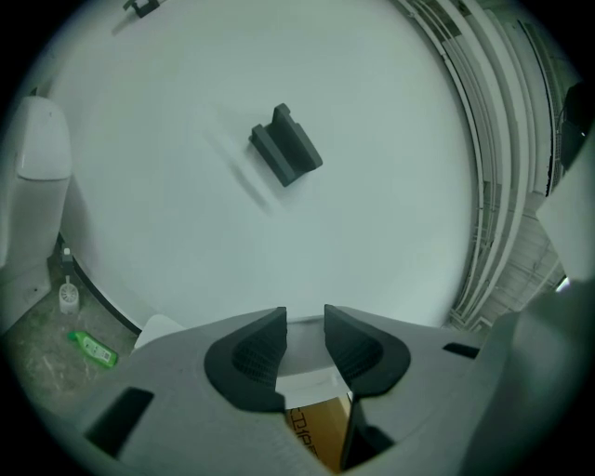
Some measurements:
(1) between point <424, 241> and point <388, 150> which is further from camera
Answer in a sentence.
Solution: The farther one is point <424, 241>.
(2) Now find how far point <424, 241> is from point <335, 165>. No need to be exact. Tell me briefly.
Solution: About 28 inches apart.
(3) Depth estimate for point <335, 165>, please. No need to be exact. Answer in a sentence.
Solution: That's 16 inches.
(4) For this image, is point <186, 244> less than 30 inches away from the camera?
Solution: yes
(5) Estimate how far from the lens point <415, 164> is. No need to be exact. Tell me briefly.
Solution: Close to 19 inches.
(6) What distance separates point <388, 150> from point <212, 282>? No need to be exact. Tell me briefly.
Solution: Roughly 31 inches.
